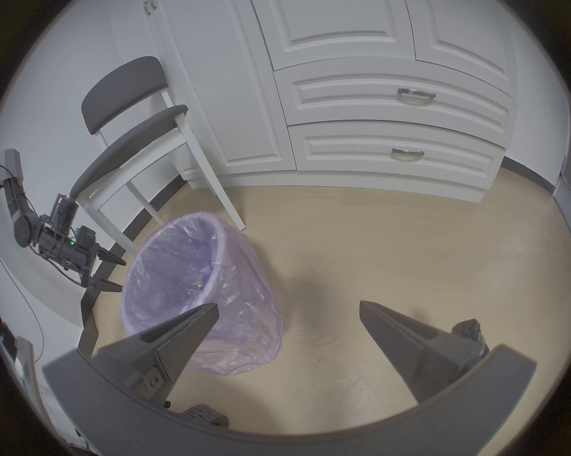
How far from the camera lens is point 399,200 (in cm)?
48.2

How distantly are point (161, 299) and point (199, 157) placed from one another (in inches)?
13.82

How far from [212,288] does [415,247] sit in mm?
491

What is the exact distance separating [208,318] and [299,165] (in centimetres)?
59.9

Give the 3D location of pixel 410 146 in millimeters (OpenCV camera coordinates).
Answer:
(397, -258, 367)

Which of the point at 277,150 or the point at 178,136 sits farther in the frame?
the point at 277,150

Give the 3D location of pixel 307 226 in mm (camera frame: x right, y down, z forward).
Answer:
(75, -6, 506)

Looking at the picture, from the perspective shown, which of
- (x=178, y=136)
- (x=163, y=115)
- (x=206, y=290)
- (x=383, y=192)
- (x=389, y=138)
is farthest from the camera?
(x=383, y=192)

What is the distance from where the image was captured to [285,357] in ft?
0.897

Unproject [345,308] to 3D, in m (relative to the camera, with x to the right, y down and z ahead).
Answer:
(0.137, 0.182, 0.316)

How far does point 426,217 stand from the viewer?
40.5 cm

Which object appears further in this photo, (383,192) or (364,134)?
(383,192)

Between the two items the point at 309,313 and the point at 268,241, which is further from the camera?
the point at 268,241

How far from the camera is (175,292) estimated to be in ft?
0.901

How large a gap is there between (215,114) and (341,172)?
0.555m

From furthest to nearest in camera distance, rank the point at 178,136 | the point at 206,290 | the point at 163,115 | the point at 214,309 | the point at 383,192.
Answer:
the point at 383,192 > the point at 178,136 > the point at 163,115 > the point at 206,290 > the point at 214,309

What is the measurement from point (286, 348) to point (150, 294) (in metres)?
0.301

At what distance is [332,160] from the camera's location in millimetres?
515

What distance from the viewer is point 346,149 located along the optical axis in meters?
0.467

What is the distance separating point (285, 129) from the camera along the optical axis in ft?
1.580

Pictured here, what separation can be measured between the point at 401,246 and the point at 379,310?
1.343 ft

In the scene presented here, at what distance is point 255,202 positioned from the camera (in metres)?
0.673

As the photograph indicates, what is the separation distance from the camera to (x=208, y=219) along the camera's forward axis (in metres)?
0.244
